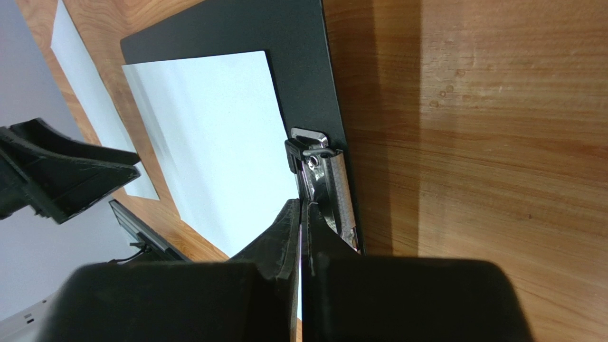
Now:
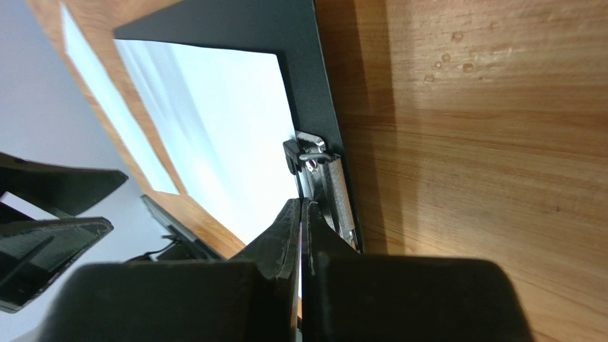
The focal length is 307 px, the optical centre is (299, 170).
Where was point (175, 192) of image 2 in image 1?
[154, 197]
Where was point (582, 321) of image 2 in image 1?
[543, 313]
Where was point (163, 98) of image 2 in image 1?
[162, 101]
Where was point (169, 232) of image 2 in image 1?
[137, 240]
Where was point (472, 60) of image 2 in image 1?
[471, 92]
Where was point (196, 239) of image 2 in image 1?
[168, 248]
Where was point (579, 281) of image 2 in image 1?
[543, 278]
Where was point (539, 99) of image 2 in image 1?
[520, 127]
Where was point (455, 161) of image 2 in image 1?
[449, 174]
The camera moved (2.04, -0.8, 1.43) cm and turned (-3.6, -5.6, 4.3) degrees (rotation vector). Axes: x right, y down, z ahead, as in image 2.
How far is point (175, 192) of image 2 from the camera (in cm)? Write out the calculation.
Same point in image 1: (154, 197)
Lens distortion: small
Without the rotation = (154, 197) rotated by (3.6, 5.6, -4.3) degrees = (191, 186)
Shift in x = 191 − 175 = 16 px
Pixels from centre = 191 − 299 = -108 px
Depth = (focal length × move right − pixels from centre × move ahead) ÷ shift = (307 × 2.04 − (-108) × 1.43) ÷ 16 = (626.28 − (-154.44)) ÷ 16 = 780.72 ÷ 16 = 48.8 cm
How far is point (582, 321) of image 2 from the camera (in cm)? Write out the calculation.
Same point in image 1: (543, 313)
Lens distortion: small
Without the rotation = (543, 313) rotated by (3.6, 5.6, -4.3) degrees = (599, 281)
Shift in y = 281 − 321 = -40 px
Pixels from centre = 281 − 170 = 111 px
Depth = (focal length × move down − pixels from centre × move ahead) ÷ shift = (307 × (-0.8) − 111 × 1.43) ÷ (-40) = (-245.6 − 158.73) ÷ (-40) = -404.33 ÷ (-40) = 10.1 cm
